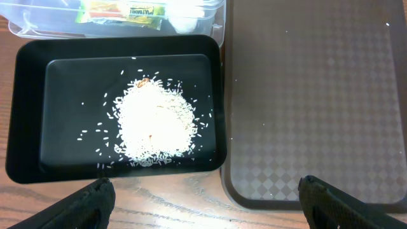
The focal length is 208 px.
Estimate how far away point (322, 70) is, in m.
0.333
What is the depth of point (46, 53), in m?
0.298
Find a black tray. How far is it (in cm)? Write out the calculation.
Location: (28, 114)
Endpoints: (110, 38), (117, 176)
Apparent size = sqrt((117 - 110)^2 + (176 - 38)^2) = 138 px
Actual size ≈ 19.2 cm
Distance from the camera = focal length * actual size / apparent size = 208 * 19.2 / 138 = 28.9 cm
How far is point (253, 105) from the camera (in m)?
0.317
